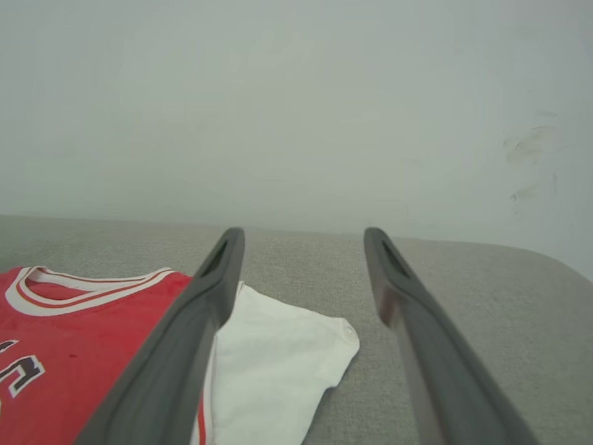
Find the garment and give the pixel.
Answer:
(29,321)

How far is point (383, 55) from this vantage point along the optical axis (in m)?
0.480

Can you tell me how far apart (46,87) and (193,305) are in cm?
72.3

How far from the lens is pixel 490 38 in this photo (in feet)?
1.481

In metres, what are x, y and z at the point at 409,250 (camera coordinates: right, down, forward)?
(0.151, 0.037, 0.401)

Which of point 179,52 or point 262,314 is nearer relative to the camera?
point 262,314

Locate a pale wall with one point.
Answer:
[302, 93]

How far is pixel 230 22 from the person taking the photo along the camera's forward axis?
483mm

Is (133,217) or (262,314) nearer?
(262,314)

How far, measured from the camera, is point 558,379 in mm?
225

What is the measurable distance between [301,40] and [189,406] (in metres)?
0.539

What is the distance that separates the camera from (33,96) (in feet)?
1.875

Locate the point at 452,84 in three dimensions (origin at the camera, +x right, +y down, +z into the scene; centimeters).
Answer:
(25.8, -22.9, 48.5)

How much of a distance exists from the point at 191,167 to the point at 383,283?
0.581m

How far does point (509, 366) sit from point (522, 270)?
0.182m

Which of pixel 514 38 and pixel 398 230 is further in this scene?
pixel 398 230

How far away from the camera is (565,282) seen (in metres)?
0.348

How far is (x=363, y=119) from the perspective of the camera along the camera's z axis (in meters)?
0.525

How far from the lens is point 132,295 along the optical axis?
11.04 inches
